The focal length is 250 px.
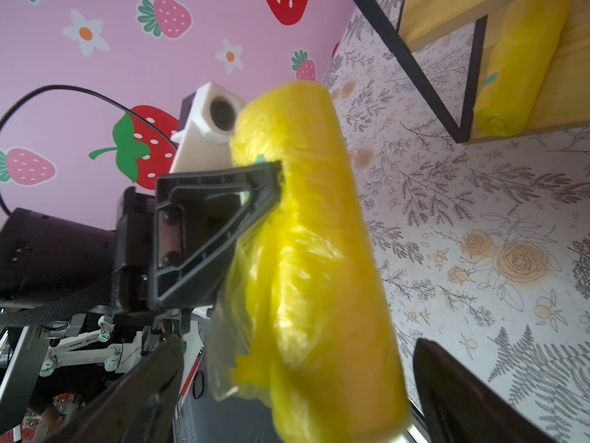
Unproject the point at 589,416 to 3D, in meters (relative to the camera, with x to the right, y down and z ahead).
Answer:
(0.225, 0.138, 0.192)

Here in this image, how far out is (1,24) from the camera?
390 millimetres

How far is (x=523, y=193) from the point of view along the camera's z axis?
257mm

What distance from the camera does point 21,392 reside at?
26.32 inches

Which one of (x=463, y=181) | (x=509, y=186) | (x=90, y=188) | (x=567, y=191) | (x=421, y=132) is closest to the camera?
(x=567, y=191)

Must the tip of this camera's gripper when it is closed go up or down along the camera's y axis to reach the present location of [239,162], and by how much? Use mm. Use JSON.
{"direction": "up", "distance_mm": 75}

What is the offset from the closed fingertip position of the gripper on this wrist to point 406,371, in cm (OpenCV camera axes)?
(13.2, 11.6, 20.2)

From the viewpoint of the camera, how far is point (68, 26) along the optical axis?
42.5cm

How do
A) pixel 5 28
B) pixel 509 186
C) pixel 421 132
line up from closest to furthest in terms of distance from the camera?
pixel 509 186 < pixel 421 132 < pixel 5 28

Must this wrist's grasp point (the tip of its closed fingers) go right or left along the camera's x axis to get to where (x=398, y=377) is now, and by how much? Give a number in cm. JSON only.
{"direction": "right", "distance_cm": 3.3}

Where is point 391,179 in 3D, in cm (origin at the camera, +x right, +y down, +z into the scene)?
(14.9, -6.1, 38.5)

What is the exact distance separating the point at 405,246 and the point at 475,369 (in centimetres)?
14.2

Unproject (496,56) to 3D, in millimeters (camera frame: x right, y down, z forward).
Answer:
(215, -164, 261)

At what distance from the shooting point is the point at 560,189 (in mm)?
237

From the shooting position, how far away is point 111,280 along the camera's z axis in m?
0.163

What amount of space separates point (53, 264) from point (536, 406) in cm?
37.8

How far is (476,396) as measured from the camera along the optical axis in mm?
66

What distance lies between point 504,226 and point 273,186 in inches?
11.22

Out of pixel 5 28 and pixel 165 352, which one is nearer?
pixel 165 352

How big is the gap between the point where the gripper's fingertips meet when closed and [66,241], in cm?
16.2

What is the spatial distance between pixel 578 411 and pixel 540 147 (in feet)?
0.725

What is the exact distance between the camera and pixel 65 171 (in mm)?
493

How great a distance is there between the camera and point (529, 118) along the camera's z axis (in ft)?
0.852

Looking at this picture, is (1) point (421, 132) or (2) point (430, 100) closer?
(2) point (430, 100)

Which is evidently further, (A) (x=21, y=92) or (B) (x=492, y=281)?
(A) (x=21, y=92)

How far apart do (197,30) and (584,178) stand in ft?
2.114

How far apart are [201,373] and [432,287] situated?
2.086 feet
